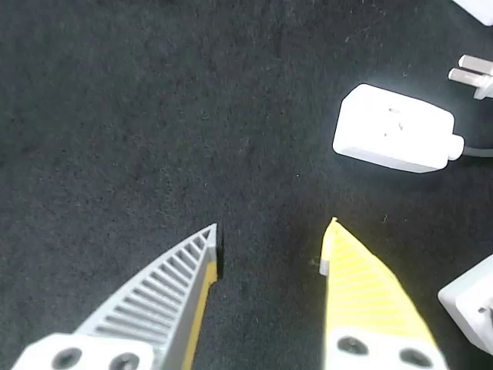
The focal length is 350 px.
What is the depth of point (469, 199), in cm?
16.9
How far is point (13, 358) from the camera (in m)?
0.17
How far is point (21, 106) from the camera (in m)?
0.19
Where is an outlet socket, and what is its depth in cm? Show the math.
Pixel: (397, 127)
Opposite edges: (339, 115), (463, 149)
Size in the image = √((463 - 339)² + (149 - 115)²) = 129 px
True size ≈ 5.8 cm
Depth = focal length × true size / size in the image = 350 × 5.8 / 129 = 15.7 cm
